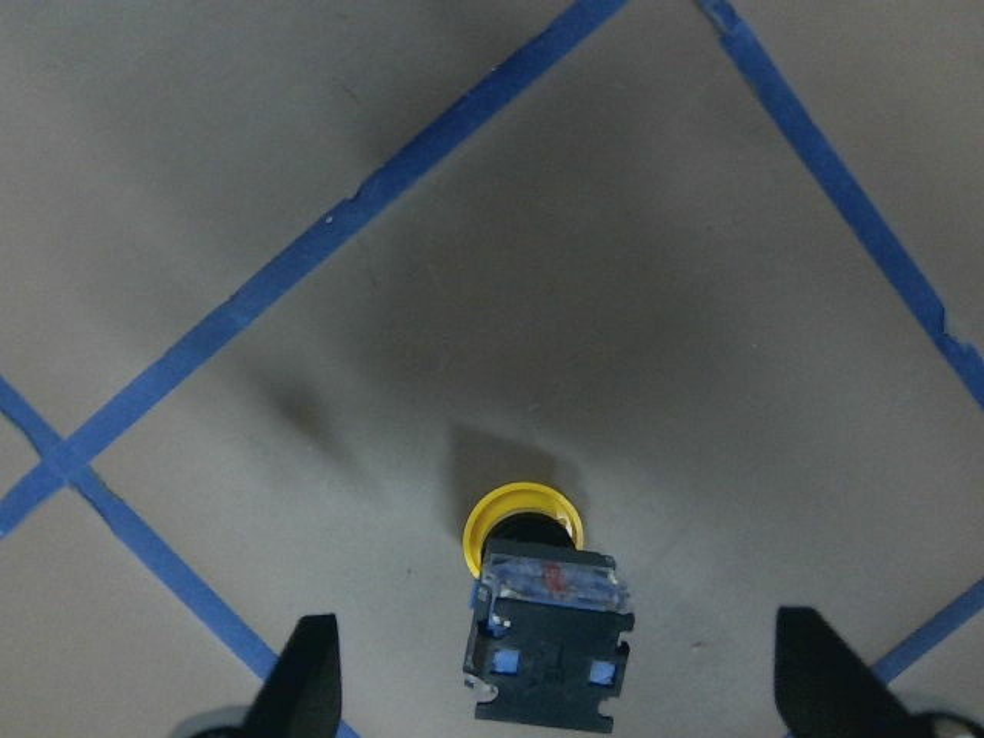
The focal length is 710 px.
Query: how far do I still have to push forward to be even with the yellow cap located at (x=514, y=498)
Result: Around 6.2 centimetres.
